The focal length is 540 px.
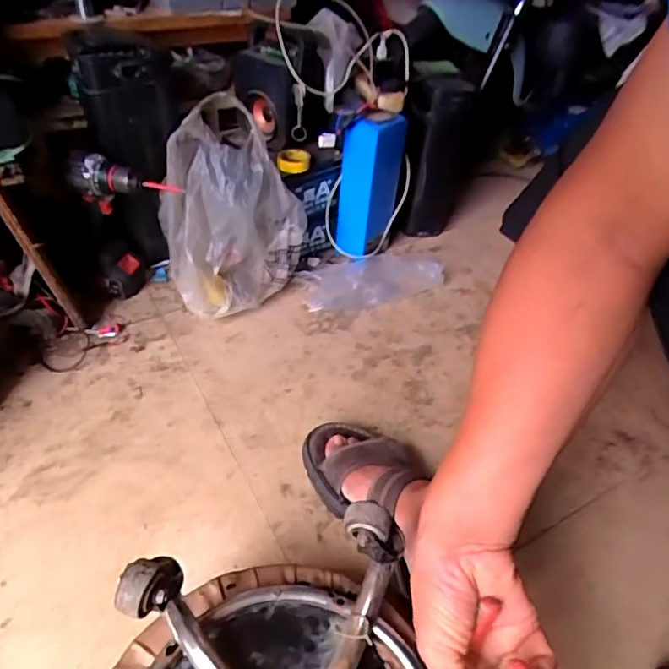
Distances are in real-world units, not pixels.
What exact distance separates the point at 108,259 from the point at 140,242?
0.06 m

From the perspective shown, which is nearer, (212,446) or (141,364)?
(212,446)

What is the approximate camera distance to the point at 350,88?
102.5cm

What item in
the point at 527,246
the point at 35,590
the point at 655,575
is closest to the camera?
the point at 527,246

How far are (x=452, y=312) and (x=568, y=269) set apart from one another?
663 mm

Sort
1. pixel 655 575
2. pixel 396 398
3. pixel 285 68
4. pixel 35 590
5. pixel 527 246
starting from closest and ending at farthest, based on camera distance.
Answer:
pixel 527 246 < pixel 35 590 < pixel 655 575 < pixel 396 398 < pixel 285 68

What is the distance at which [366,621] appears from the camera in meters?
0.49

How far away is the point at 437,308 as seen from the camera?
1.00m

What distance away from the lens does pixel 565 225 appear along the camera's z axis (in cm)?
33.8

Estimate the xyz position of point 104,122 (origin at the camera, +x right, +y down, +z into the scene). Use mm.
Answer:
(-362, -334, 849)

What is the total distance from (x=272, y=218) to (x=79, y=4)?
1.381ft

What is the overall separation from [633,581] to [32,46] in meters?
1.13

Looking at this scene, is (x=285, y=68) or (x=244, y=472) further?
(x=285, y=68)

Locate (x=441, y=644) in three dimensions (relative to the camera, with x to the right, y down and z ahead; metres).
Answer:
(0.072, 0.210, 0.365)

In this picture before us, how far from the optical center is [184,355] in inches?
34.01

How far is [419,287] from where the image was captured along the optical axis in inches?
39.97

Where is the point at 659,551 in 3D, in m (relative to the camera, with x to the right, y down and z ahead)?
(0.412, 0.275, 0.686)

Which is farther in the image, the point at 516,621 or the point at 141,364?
the point at 141,364

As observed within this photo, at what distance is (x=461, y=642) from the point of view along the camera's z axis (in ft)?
1.20

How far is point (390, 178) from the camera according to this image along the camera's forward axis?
1026 mm

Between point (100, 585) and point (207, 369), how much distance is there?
13.24 inches

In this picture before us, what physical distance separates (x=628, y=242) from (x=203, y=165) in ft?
2.21

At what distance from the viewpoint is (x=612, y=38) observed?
1.37 meters
